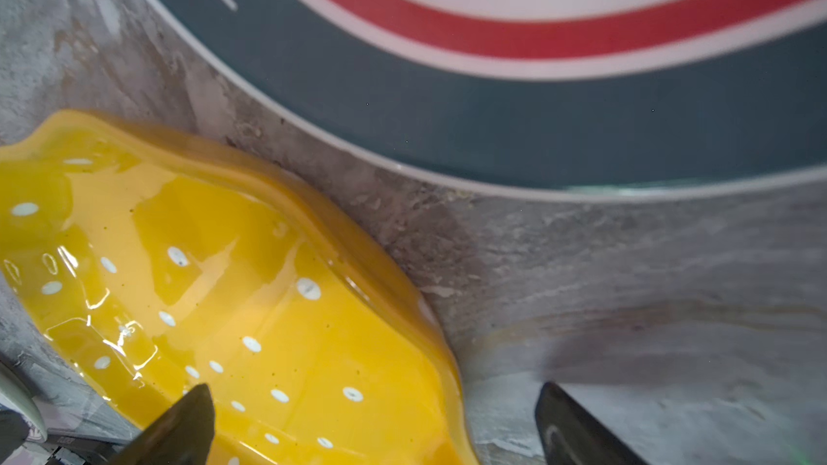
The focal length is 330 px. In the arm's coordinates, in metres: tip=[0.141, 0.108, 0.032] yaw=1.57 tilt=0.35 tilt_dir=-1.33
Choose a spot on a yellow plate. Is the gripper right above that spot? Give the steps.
Yellow plate: at (186, 270)
Going straight down, the gripper lands at: (383, 358)
Offset right in the image ≈ -0.073 m
Offset up in the image ≈ 0.016 m
Image right, in the arm's axes = (cos(yaw), sin(yaw)) = (cos(1.57), sin(1.57)) = (0.001, 1.000)
Image up, in the arm's axes = (-sin(yaw), cos(yaw)) = (-1.000, 0.001)
Move = offset right * image right + offset up * image up = -0.073 * (0.001, 1.000) + 0.016 * (-1.000, 0.001) = (-0.016, -0.073) m
Target = tip + move = (0.141, 0.108) + (-0.016, -0.073) = (0.125, 0.035) m
Length of the move = sqrt((-0.016)^2 + (-0.073)^2) = 0.075 m
Lined up (within 0.02 m)? 0.075 >= 0.02, so no
